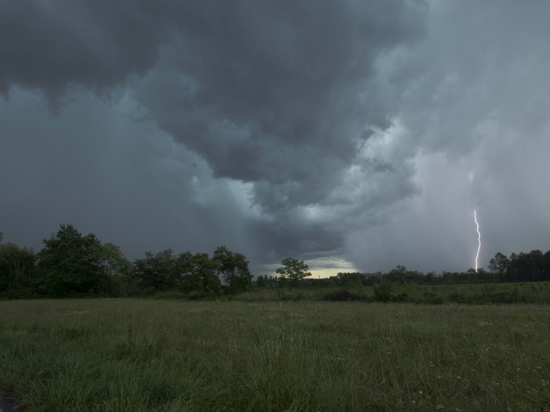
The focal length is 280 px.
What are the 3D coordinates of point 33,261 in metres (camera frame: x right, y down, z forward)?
(-55.20, 12.79, 61.89)

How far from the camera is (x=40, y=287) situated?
51829mm

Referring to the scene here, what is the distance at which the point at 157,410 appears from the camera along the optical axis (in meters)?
3.62

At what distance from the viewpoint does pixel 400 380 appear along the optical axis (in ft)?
16.7

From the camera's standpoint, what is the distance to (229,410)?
12.3ft

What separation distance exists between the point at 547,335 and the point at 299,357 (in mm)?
8400

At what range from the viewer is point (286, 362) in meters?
4.68

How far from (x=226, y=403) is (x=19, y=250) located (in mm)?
79599

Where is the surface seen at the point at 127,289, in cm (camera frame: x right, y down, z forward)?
(-3333, 1898, 6180)

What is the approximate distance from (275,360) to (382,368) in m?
2.31

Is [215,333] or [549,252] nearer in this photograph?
[215,333]

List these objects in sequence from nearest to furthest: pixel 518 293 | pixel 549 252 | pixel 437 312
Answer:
pixel 437 312 < pixel 518 293 < pixel 549 252

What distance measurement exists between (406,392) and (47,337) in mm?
10000

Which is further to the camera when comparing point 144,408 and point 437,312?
point 437,312

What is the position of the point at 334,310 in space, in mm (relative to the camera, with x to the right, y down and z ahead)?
(3718, 6694, 17766)

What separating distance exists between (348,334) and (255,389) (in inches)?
246

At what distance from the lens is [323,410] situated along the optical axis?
3645 millimetres

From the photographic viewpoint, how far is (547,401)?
4.17 meters

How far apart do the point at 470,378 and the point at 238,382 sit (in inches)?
165

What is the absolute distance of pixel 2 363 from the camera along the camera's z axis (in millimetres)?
5964

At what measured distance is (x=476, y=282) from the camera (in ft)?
203

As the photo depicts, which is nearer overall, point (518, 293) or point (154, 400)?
point (154, 400)

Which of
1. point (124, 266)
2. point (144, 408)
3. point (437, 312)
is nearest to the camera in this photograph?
point (144, 408)
